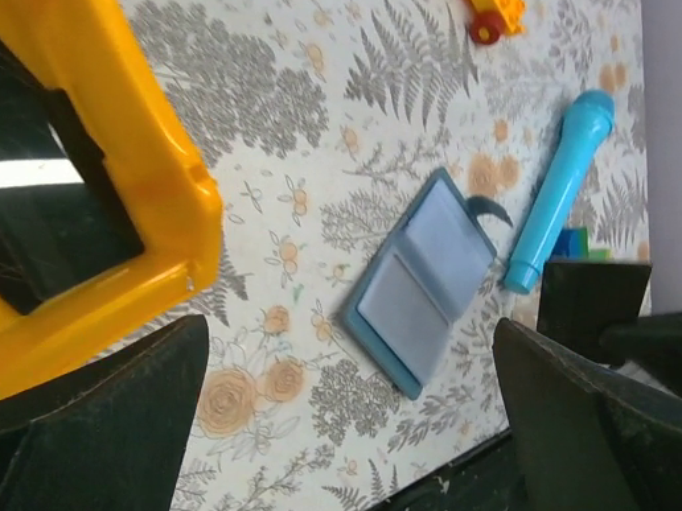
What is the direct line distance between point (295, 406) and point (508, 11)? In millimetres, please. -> 361
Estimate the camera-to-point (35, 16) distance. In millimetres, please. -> 232
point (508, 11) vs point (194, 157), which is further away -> point (508, 11)
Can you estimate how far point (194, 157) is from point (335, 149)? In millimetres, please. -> 158
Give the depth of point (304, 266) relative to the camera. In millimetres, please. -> 341
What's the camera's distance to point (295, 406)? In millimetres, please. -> 337
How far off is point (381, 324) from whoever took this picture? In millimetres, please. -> 362
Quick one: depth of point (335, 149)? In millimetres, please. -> 355
